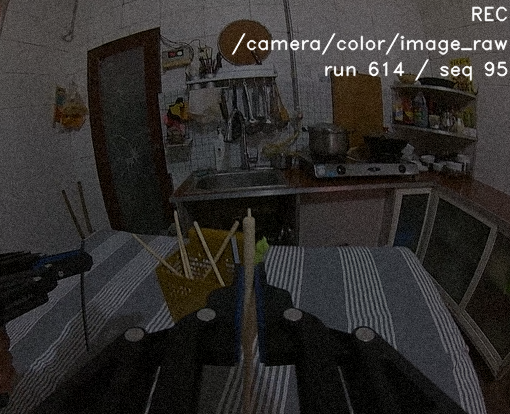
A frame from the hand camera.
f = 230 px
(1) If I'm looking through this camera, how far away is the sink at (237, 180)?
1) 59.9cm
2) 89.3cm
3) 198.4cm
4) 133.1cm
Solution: 4)
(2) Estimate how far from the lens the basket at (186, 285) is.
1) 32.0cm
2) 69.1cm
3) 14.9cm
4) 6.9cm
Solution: 1)
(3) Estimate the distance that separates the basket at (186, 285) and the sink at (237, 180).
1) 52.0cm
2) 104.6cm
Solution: 2)
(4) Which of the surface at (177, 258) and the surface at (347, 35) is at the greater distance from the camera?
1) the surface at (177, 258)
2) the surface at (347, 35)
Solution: 2)
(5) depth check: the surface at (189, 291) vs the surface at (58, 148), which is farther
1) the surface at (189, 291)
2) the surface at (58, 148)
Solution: 2)
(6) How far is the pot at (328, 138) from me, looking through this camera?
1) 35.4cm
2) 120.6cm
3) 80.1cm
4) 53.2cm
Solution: 2)
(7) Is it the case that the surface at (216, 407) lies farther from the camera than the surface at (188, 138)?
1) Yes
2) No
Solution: 2)
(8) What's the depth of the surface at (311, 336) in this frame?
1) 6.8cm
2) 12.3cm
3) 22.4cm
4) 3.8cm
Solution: 1)
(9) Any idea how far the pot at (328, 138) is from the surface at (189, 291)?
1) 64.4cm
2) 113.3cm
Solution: 2)
